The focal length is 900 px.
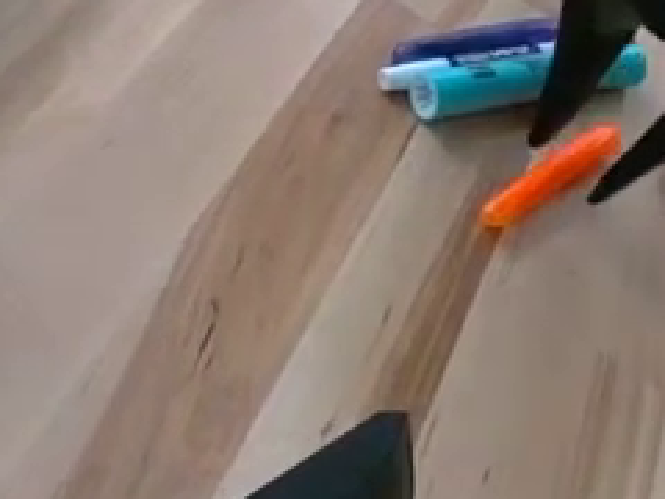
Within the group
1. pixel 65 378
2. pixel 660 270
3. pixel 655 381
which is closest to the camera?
pixel 65 378

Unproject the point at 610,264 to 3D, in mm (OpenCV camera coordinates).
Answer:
(106, 5, 333)

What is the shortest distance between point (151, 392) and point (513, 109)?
19.1 cm

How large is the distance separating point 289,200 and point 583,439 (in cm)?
12.5

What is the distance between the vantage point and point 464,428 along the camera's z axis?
0.274m

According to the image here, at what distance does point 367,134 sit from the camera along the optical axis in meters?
0.335

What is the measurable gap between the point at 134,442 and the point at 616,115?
249 millimetres

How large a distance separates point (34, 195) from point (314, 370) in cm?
9.4

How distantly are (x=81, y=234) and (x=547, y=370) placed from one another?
0.489 ft

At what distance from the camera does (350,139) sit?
0.332 meters

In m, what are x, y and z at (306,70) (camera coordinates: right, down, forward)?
(-0.008, -0.065, 0.345)

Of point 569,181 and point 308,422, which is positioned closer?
point 308,422

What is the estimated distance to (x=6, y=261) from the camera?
10.56 inches

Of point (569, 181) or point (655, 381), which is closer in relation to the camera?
point (655, 381)

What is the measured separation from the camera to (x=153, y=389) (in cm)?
25.7

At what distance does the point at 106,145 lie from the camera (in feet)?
0.984

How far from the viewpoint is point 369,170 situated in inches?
12.81

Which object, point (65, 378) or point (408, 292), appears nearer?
point (65, 378)

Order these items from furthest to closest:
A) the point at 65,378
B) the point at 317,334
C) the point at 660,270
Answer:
1. the point at 660,270
2. the point at 317,334
3. the point at 65,378

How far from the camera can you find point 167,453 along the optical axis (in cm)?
24.8

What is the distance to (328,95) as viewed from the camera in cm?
34.0

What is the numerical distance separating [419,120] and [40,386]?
0.168 m

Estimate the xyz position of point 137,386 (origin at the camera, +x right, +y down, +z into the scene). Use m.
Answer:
(-0.051, 0.037, 0.256)
